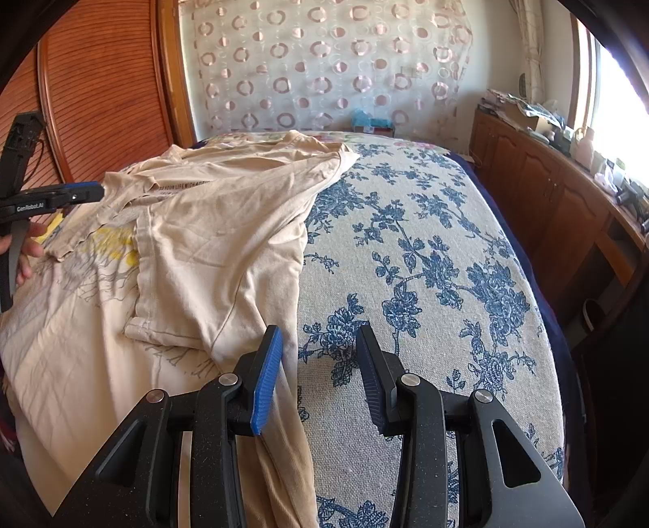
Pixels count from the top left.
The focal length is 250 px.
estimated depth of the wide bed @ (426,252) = 17.5cm
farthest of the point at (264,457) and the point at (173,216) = the point at (173,216)
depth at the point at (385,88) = 151.0cm
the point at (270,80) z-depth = 155.8cm
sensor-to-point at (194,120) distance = 183.4cm
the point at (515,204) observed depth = 111.4cm
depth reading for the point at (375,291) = 15.2cm
